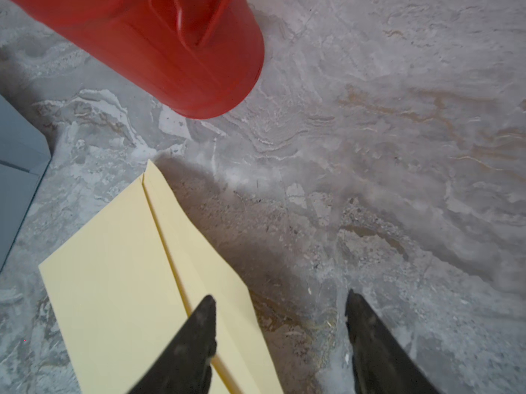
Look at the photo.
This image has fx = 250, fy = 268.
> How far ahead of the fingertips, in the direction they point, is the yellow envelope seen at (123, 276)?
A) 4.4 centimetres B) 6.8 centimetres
B
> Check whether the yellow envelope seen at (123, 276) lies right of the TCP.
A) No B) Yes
A
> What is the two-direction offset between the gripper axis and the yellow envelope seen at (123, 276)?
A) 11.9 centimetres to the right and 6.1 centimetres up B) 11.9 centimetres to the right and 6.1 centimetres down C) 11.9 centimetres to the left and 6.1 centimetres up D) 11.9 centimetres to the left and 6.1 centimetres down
D
